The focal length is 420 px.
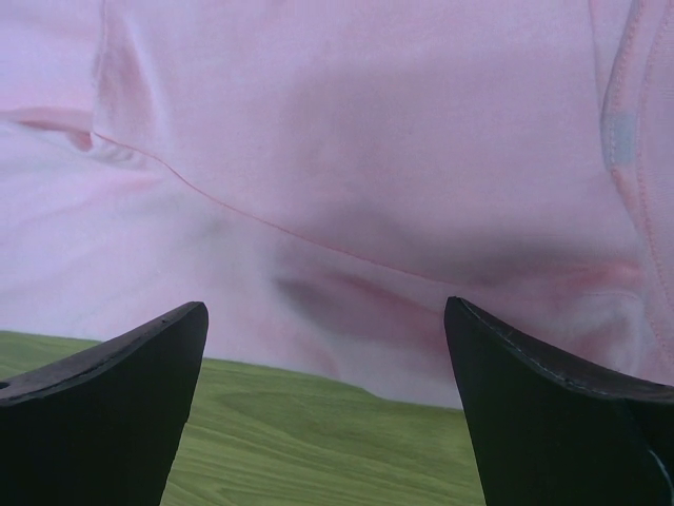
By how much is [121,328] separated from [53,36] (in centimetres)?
15.0

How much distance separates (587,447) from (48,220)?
263 millimetres

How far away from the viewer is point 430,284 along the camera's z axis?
16.8 centimetres

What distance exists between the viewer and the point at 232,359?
0.213m

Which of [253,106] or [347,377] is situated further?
[347,377]

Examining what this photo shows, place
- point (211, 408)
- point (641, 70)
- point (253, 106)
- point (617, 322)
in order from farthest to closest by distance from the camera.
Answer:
1. point (211, 408)
2. point (253, 106)
3. point (617, 322)
4. point (641, 70)

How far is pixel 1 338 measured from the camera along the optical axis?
27.4 cm

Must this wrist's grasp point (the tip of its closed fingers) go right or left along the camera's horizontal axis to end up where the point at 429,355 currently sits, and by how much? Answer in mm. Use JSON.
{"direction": "right", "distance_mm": 43}

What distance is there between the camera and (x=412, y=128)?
154 mm

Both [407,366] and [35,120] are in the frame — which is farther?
[35,120]

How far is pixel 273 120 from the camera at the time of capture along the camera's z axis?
0.560 feet

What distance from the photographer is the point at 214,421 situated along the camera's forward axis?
23.0 centimetres

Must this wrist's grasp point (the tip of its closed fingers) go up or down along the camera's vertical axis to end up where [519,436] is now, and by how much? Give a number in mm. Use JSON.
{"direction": "down", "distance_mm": 20}

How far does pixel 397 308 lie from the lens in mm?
176

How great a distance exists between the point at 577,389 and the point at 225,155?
15.8cm

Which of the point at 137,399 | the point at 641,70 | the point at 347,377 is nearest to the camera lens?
the point at 137,399

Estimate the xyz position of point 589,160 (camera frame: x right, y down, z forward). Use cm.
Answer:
(8.4, -3.2, 13.8)

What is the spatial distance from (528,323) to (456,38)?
107 millimetres

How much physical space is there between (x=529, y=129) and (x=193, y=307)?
0.128m

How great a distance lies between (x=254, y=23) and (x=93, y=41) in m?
0.084

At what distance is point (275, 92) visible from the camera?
16.7 cm

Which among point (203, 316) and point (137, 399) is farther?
point (203, 316)

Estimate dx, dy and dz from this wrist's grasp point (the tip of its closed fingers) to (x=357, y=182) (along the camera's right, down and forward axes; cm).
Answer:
(1.3, -4.8, 1.7)

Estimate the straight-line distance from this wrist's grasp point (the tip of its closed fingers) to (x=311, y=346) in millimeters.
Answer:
52

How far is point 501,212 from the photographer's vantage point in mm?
152

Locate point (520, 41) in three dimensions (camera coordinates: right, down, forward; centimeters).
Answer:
(6.0, -7.0, 13.6)

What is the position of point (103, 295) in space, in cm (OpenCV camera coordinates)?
(-13.1, 2.2, 23.0)
